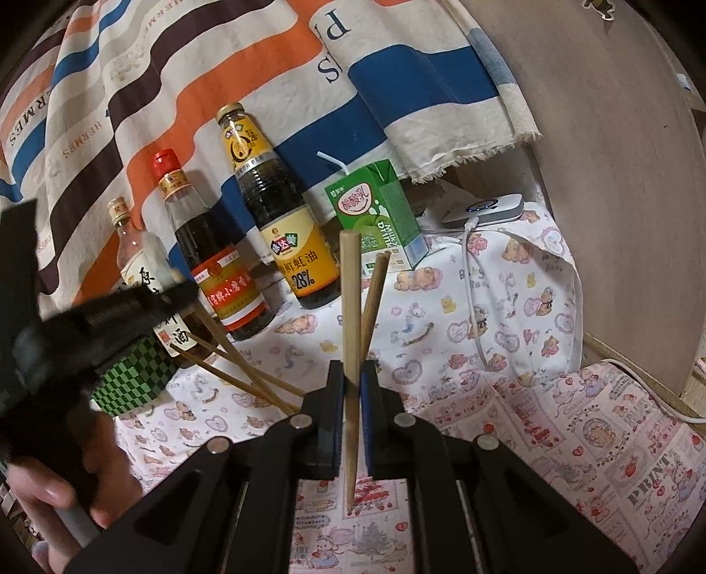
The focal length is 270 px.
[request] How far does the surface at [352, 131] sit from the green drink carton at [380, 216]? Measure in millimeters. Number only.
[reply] 116
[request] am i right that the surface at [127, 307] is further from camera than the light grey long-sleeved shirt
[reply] no light grey long-sleeved shirt in this image
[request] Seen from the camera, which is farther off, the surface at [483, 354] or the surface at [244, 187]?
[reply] surface at [483, 354]
